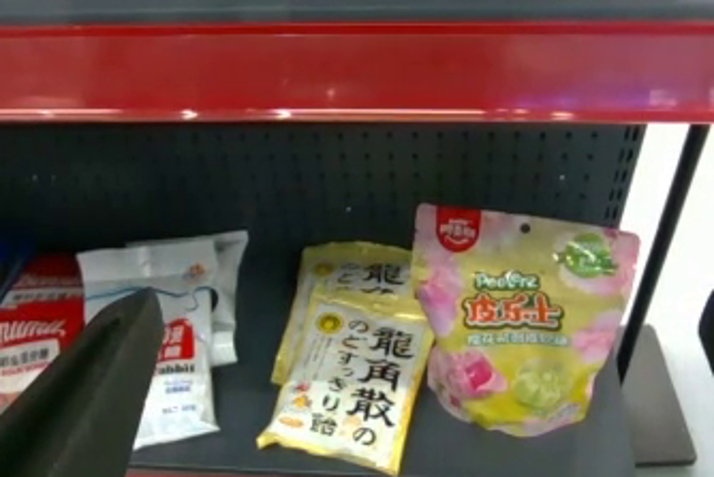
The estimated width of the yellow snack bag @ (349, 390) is 117 millimeters.
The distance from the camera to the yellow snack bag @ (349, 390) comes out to 646 millimeters.
